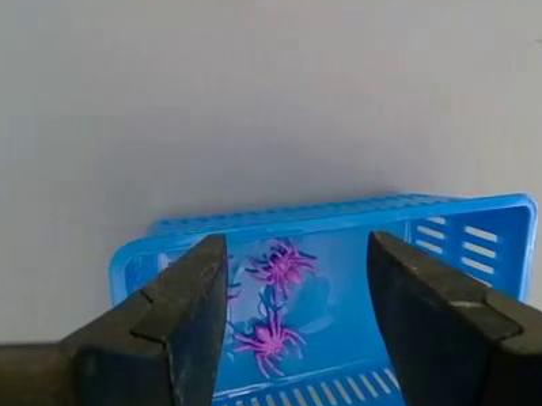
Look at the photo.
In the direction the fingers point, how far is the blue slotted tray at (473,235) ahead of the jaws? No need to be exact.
Approx. 3 in.

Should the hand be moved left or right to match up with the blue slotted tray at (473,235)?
Right.

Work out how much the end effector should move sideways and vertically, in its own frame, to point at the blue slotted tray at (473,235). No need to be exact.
Right by 3 in, down by 1 in.

